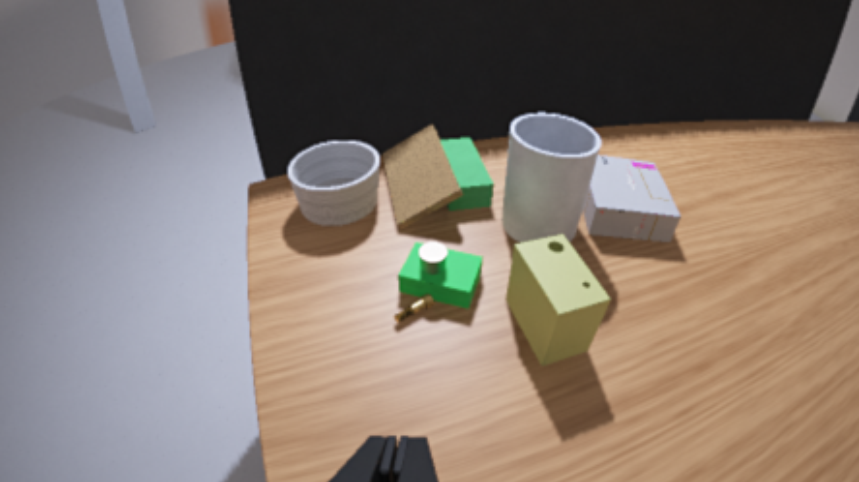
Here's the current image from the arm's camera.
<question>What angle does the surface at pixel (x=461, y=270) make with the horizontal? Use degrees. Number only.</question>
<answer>0</answer>
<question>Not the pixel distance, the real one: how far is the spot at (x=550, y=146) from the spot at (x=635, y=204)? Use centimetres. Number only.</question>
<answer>11.4</answer>
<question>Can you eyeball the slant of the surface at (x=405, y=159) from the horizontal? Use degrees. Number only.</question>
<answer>29</answer>
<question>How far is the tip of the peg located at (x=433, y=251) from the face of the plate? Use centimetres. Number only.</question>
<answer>1.7</answer>
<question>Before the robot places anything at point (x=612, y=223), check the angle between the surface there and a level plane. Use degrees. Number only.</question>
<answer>90</answer>
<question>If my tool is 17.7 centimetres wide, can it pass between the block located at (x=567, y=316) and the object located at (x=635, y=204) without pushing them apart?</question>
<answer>No.</answer>
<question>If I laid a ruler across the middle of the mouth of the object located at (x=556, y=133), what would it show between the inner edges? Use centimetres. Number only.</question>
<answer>8.2</answer>
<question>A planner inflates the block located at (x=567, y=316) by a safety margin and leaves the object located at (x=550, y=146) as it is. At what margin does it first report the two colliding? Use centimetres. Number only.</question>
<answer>5.4</answer>
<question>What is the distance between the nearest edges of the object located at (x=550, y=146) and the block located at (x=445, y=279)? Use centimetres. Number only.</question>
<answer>6.3</answer>
